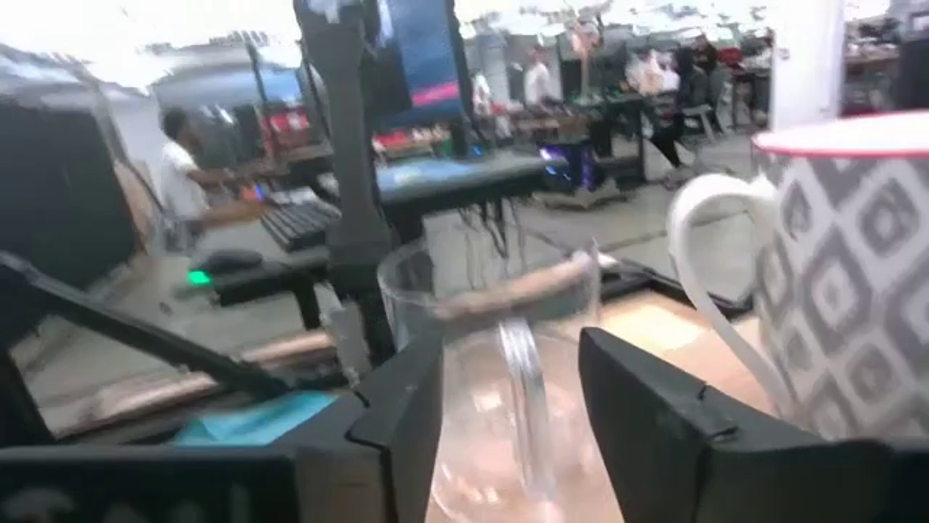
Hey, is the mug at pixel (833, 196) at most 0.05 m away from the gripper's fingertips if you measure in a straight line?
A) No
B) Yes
A) No
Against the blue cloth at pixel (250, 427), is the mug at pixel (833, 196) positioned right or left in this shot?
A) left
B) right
B) right
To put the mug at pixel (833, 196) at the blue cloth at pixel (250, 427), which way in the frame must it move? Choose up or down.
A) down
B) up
A) down
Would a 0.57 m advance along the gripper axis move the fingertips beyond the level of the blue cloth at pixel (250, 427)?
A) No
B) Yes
B) Yes
